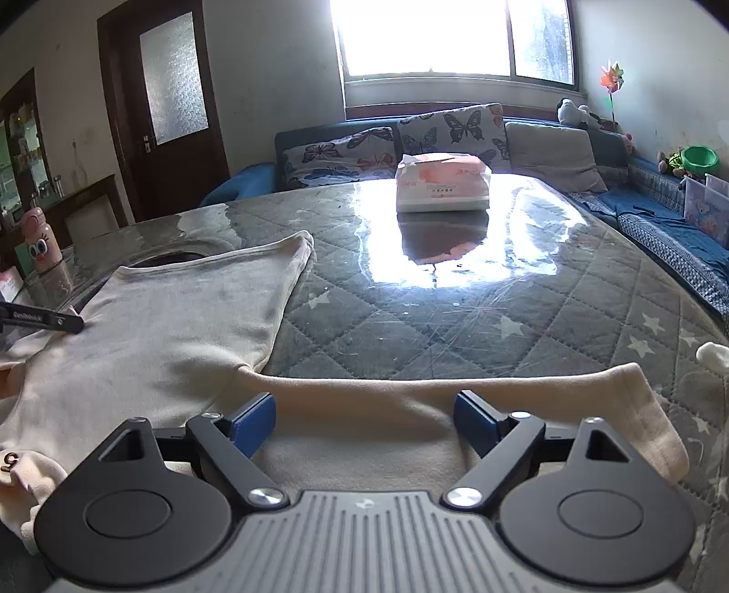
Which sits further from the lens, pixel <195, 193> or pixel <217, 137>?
That's pixel <195, 193>.
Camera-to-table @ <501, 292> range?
9.8 in from the camera.
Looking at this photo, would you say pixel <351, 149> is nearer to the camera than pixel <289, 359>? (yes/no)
No.
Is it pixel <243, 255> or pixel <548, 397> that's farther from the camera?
pixel <243, 255>
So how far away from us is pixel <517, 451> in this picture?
2.8 in or so.
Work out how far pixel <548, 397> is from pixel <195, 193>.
They're about 98.6 in apart.
